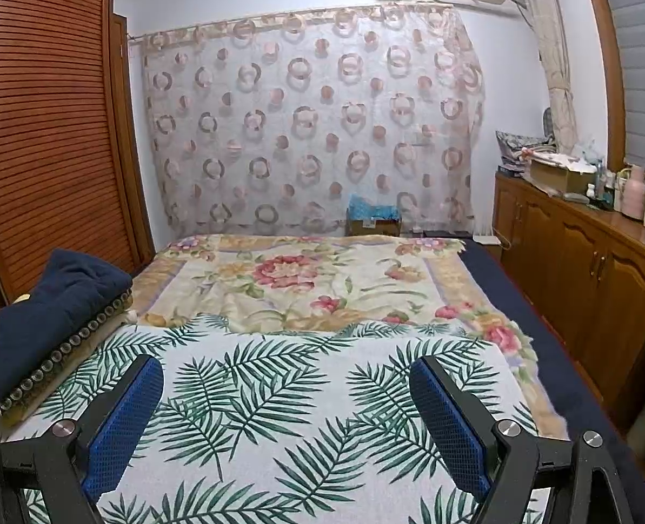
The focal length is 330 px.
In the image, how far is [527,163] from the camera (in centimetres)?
156.6

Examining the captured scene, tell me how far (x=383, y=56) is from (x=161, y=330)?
1.949 metres

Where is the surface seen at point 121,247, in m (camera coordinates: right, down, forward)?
(-0.816, -0.063, 1.204)

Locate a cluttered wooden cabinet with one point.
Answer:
(603,268)

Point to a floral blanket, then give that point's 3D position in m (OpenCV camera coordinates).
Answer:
(305, 284), at (-0.052, 0.069, 1.047)

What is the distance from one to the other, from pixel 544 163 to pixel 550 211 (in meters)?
0.251

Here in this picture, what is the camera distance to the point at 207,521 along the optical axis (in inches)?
7.20

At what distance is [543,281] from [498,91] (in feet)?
3.978

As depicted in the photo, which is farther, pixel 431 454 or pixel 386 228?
pixel 386 228

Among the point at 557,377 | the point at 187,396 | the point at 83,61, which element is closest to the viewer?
the point at 187,396

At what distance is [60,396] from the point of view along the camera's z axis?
0.284 meters

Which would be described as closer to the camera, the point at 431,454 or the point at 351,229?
the point at 431,454

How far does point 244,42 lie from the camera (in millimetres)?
1736

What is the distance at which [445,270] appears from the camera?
112.1 centimetres

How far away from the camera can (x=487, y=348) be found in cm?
36.9

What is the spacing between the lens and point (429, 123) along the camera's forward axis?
1.841m

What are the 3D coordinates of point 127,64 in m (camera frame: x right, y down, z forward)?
(-1.257, -1.353, 1.692)

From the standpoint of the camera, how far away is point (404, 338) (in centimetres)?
39.4

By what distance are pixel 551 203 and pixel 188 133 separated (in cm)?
214.5
